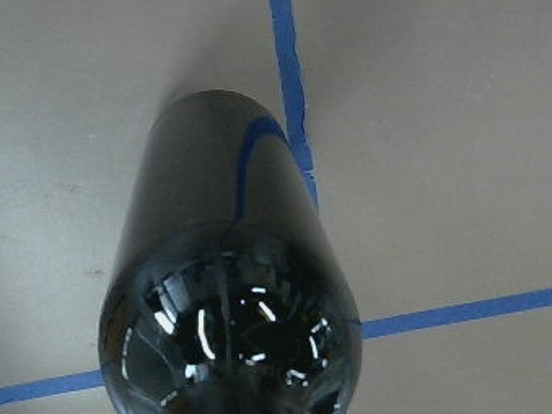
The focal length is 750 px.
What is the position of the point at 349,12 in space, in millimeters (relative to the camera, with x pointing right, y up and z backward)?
(32, 87, -340)

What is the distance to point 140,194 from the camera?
9.62 inches

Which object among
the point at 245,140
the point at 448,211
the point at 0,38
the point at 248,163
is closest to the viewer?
the point at 248,163

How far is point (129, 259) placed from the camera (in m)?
0.196

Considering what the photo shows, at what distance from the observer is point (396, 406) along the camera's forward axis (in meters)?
0.413

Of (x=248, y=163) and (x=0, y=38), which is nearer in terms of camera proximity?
(x=248, y=163)

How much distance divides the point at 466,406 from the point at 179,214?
0.888ft

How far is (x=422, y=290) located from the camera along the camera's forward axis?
0.391 meters

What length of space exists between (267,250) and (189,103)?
158mm

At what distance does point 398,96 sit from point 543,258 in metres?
0.114

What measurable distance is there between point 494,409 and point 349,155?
16.7cm

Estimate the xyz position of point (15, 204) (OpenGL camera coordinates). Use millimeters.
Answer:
(-125, 1, -350)

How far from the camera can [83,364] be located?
38.3 centimetres

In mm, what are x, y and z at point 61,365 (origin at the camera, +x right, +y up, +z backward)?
(-111, -83, -381)

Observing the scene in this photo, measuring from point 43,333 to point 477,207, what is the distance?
8.86 inches

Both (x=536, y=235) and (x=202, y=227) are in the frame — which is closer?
(x=202, y=227)

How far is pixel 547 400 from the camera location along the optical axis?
1.384 ft

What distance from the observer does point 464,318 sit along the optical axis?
0.399 m

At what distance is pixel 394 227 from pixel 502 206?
53mm

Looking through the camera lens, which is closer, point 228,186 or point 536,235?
point 228,186

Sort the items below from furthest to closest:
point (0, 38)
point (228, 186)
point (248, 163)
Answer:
1. point (0, 38)
2. point (248, 163)
3. point (228, 186)

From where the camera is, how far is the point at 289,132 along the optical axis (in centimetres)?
35.4

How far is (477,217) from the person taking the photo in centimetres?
38.1
